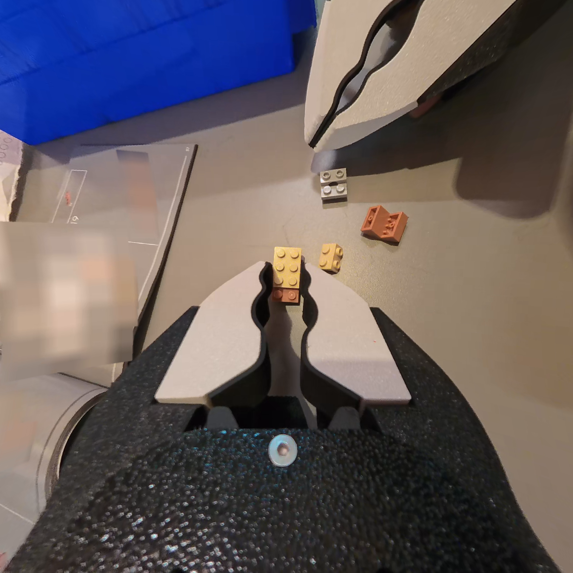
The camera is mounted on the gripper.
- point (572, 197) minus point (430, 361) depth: 5.3 centimeters
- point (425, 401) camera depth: 6.2 centimeters
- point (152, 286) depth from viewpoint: 16.5 centimeters
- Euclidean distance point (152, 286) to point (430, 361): 16.6 centimeters
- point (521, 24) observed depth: 9.4 centimeters
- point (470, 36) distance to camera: 9.8 centimeters
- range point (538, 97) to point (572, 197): 6.5 centimeters
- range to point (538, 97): 14.0 centimeters
